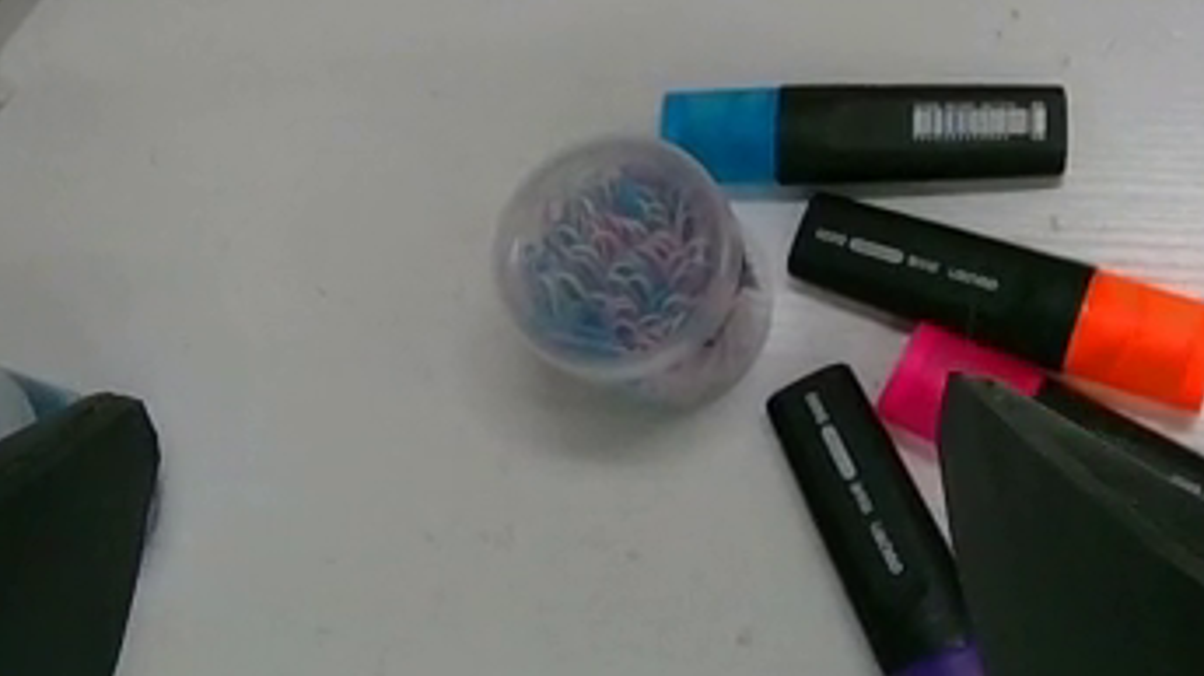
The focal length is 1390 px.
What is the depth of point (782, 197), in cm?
37.5
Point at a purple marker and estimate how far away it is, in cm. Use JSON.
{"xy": [883, 541], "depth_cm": 32.7}
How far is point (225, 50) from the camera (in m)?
0.445
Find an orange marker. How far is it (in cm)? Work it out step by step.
Position in the image: (1069, 316)
Endpoints: (993, 345), (1021, 251)
Size in the image = √((1021 - 993)² + (345 - 251)²) = 98 px
Physical size ≈ 2.4 cm
Depth = focal length · physical size / size in the image = 1390 · 2.4 / 98 = 34.0 cm
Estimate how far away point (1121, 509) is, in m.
0.103
